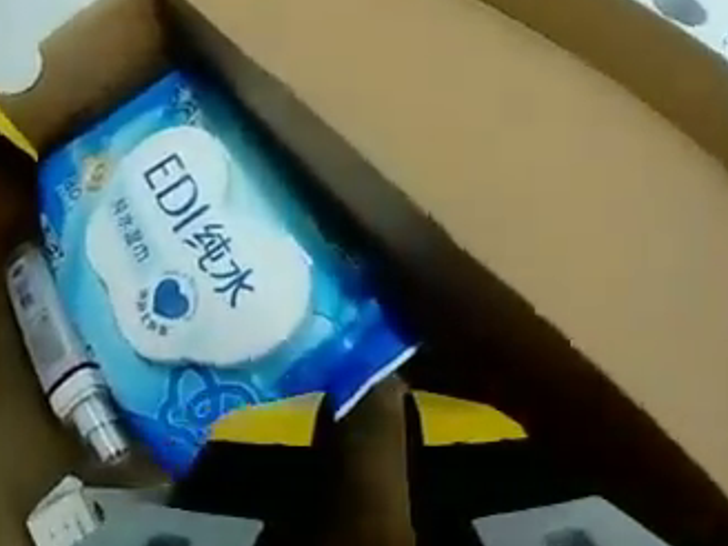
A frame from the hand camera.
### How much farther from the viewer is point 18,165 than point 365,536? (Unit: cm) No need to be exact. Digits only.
3

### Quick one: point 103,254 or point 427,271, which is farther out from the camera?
point 103,254

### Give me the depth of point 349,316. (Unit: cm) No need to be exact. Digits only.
15

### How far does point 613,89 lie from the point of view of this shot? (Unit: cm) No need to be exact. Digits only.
17

